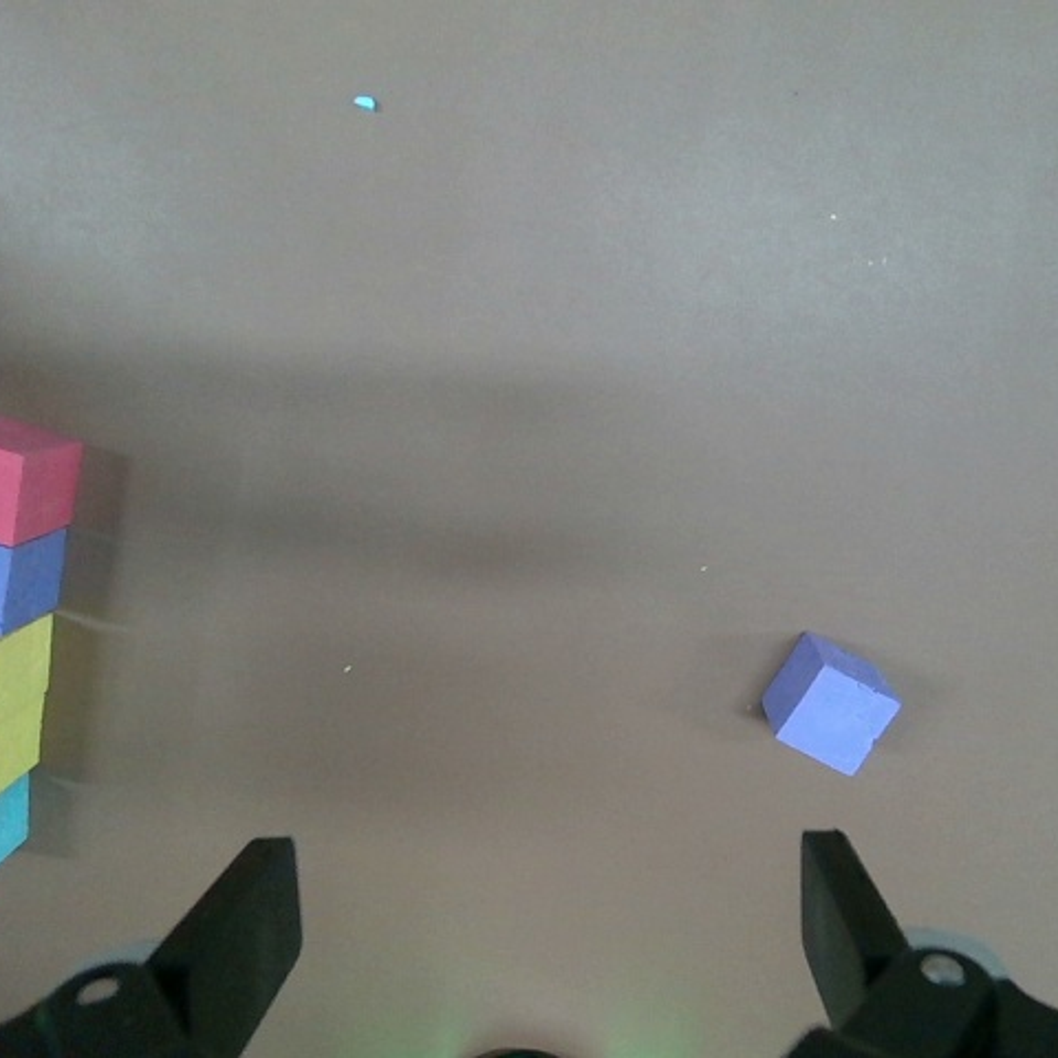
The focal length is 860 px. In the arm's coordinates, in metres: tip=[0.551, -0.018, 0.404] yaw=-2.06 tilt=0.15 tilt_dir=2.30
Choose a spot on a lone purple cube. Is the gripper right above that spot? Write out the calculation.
Lone purple cube: pixel (829, 706)
Spot straight below the gripper: (618, 466)
Error right in the picture ≈ 0.134 m
Error up in the picture ≈ -0.144 m
Picture right, in the arm's axes = (cos(yaw), sin(yaw)) = (cos(-2.06), sin(-2.06)) = (-0.470, -0.883)
Picture up, in the arm's axes = (-sin(yaw), cos(yaw)) = (0.883, -0.470)
Move = error right * picture right + error up * picture up = 0.134 * (-0.470, -0.883) + (-0.144) * (0.883, -0.470) = (-0.190, -0.051) m
Target = tip + move = (0.551, -0.018) + (-0.190, -0.051) = (0.361, -0.069) m
Distance to move = sqrt((-0.190)^2 + (-0.051)^2) = 0.197 m
Lined up (within 0.02 m)? 0.197 >= 0.02, so no
